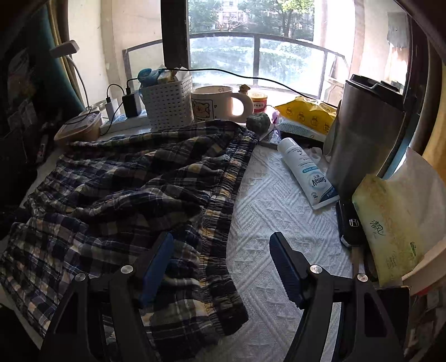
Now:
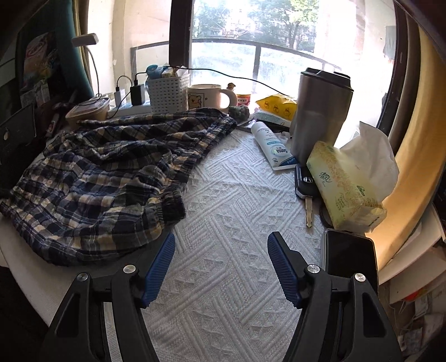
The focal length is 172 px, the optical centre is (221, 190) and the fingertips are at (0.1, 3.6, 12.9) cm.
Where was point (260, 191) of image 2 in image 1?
[303, 245]
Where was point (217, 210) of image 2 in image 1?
[257, 281]
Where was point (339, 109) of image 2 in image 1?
[389, 133]
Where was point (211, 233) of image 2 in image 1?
[253, 314]
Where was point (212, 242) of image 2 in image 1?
[254, 323]
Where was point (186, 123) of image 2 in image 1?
[197, 145]
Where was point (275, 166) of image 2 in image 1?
[315, 203]
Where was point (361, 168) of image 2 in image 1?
[411, 212]
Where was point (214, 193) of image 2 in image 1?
[249, 255]
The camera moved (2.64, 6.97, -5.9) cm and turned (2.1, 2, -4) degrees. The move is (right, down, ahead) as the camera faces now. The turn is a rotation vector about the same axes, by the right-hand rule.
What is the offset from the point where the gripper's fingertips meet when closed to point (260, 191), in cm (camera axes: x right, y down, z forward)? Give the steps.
In image 1: (303, 245)
Lens distortion: too large to triangulate
Estimated depth ≈ 22.3 cm
Right of the camera = (x - centre x) × depth / focal length = (260 - 221) × 22.3 / 172 = 5.1 cm
Down from the camera = (y - centre y) × depth / focal length = (191 - 190) × 22.3 / 172 = 0.1 cm
From the fingertips = (right, down, depth) - fingertips = (5.1, 0.1, 22.3) - (0.1, 3.6, 12.9) = (5.0, -3.5, 9.4) cm
Would the fingertips close on that exact spot? no
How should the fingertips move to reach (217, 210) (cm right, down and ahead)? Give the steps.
In image 1: (257, 281)
Lens distortion: too large to triangulate
Estimated depth ≈ 19.9 cm
Right of the camera = (x - centre x) × depth / focal length = (217 - 221) × 19.9 / 172 = -0.5 cm
Down from the camera = (y - centre y) × depth / focal length = (210 - 190) × 19.9 / 172 = 2.3 cm
From the fingertips = (right, down, depth) - fingertips = (-0.5, 2.3, 19.9) - (0.1, 3.6, 12.9) = (-0.6, -1.3, 7.0) cm
Would the fingertips close on that exact spot? no
